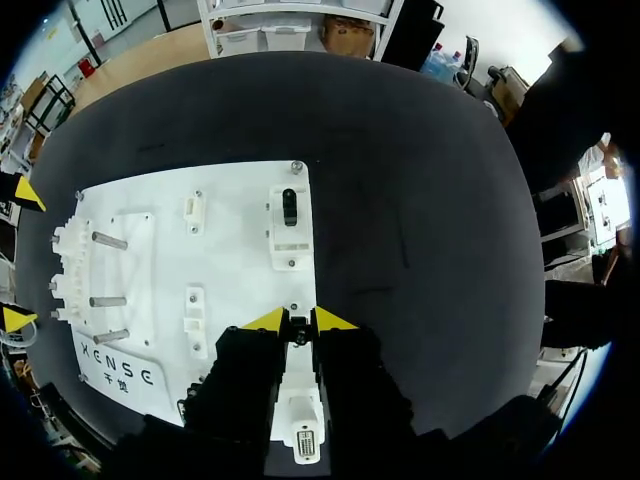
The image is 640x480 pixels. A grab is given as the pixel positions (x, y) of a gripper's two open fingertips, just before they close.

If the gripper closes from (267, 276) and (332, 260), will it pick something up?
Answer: No

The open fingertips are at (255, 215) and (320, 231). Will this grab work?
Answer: Yes

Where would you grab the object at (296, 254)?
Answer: [[257, 245], [320, 193]]

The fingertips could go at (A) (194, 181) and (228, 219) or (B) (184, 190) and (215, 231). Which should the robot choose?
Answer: B

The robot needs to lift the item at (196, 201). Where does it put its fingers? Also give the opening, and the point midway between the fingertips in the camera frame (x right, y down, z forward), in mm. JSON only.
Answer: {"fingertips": [[180, 208], [215, 207]], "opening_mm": 34, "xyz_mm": [-91, -21, 156]}

